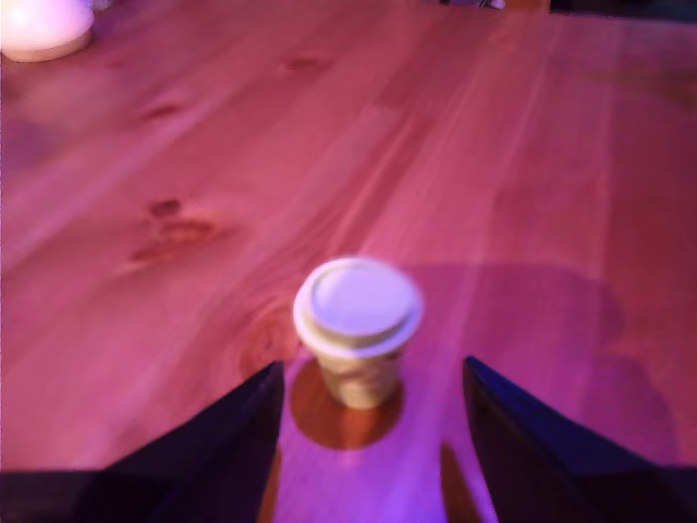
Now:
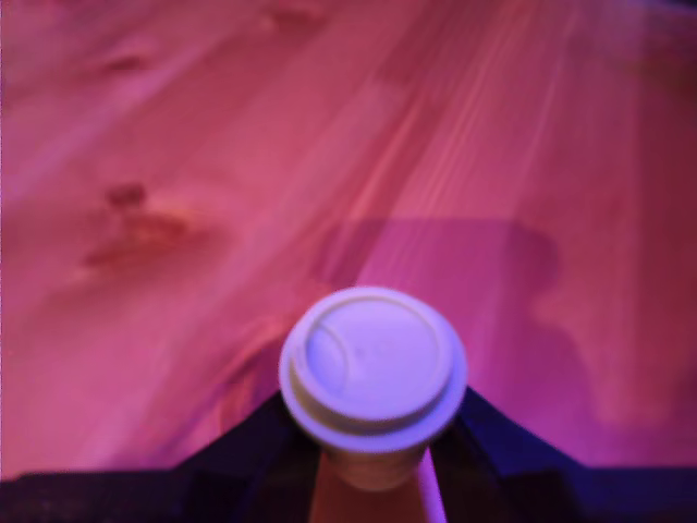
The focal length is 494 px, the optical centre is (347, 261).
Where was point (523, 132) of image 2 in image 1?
[505, 134]
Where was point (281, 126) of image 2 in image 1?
[292, 147]
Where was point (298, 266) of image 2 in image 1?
[305, 250]
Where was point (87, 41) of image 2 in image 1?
[132, 96]
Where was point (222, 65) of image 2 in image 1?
[243, 105]
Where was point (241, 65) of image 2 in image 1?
[259, 103]
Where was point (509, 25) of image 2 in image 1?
[496, 50]
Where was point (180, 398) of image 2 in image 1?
[207, 351]
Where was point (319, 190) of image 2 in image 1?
[324, 192]
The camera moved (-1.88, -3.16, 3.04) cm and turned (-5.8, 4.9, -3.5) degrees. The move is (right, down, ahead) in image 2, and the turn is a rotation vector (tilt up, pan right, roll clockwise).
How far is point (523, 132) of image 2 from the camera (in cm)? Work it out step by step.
Match in image 1: (505, 134)
Lens distortion: small
With the camera's turn undone = (505, 134) rotated by (5.8, -4.9, 3.5) degrees = (473, 92)
Parallax in x = 473 - 523 = -50 px
Pixels from centre = 473 - 347 = 126 px
Depth = (focal length * move right - pixels from centre * move ahead) / parallax = (494 * (-1.88) - 126 * 3.04) / (-50) = (-928.72 - 383.04) / (-50) = -1311.76 / (-50) = 26.2 cm
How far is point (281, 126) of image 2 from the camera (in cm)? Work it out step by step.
Match in image 1: (292, 147)
Lens distortion: small
With the camera's turn undone = (292, 147) rotated by (5.8, -4.9, 3.5) degrees = (255, 86)
Parallax in y = 86 - 126 = -40 px
Pixels from centre = 86 - 261 = -175 px
Depth = (focal length * move down - pixels from centre * move ahead) / parallax = (494 * (-3.16) - (-175) * 3.04) / (-40) = (-1561.04 - (-532)) / (-40) = -1029.04 / (-40) = 25.7 cm
